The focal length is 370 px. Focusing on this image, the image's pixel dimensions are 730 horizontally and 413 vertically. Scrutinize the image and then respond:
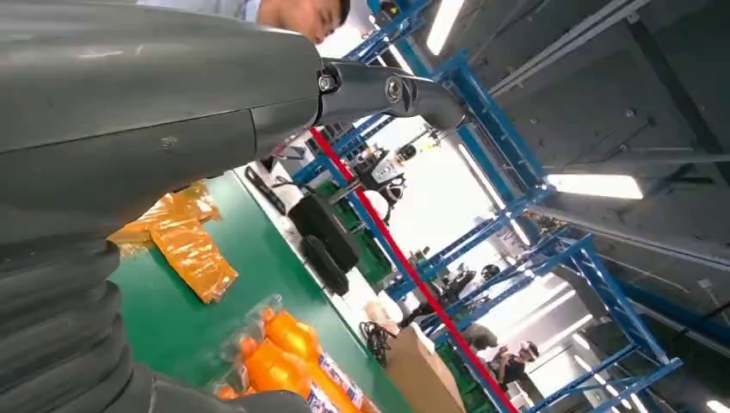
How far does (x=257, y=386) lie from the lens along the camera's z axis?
43.1cm
